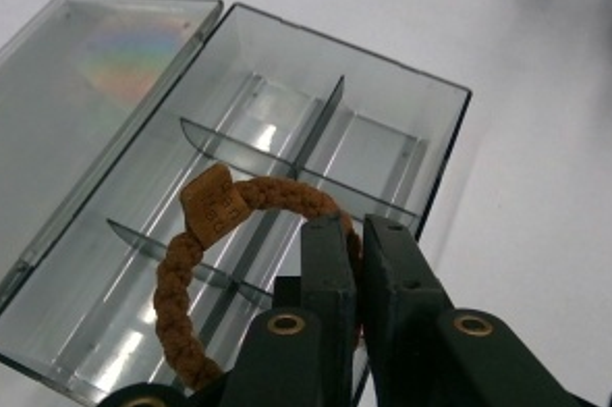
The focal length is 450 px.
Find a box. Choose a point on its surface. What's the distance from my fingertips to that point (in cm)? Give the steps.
Where the fingertips would meet: pixel (349, 254), depth ≈ 11.4 cm
Box: pixel (15, 173), depth ≈ 22.1 cm
Ahead = object depth - fingertip depth = 22.1 - 11.4 = 10.7 cm
Right of the fingertips ≈ -15.6 cm
Down from the fingertips ≈ -3.3 cm
Total distance = √(ahead² + right² + down²) = √(10.7² + (-15.6)² + (-3.3)²) = 19.2 cm
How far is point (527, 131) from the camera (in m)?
0.254
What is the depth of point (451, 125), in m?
0.217
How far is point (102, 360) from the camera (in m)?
0.188
